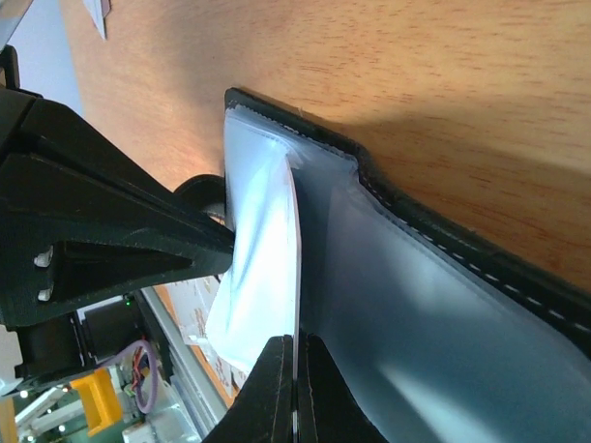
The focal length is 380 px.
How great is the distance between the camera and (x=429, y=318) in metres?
0.077

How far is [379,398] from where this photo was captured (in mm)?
93

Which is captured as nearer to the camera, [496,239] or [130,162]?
[496,239]

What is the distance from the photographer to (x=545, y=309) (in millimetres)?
59

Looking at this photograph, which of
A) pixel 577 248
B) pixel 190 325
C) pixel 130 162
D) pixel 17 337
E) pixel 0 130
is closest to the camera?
pixel 577 248

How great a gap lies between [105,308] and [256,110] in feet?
1.353

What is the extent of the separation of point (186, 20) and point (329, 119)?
10.5 cm

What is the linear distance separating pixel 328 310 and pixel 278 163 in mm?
44

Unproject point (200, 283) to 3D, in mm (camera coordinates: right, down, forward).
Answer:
(-58, 38, 231)

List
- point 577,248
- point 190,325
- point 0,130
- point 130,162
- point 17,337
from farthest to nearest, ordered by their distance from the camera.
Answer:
point 17,337
point 190,325
point 130,162
point 0,130
point 577,248

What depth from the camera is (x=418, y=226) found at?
7.6cm

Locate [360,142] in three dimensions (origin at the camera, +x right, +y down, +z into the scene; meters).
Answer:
(0.016, -0.019, 0.094)

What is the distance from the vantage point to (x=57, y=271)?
12.9 cm

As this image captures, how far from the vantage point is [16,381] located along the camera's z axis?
0.365 m

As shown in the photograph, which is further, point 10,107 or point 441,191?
point 10,107

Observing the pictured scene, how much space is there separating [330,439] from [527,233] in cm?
4.7

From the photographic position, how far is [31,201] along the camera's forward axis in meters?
0.098

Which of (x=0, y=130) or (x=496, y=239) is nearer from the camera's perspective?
(x=496, y=239)

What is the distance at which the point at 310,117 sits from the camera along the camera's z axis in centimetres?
10.9

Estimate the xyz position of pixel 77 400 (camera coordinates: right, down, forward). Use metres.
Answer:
(-0.751, 0.619, 1.292)

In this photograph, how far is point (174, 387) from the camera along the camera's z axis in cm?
40.7

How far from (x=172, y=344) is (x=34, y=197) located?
31.7cm

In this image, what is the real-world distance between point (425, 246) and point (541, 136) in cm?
2.7
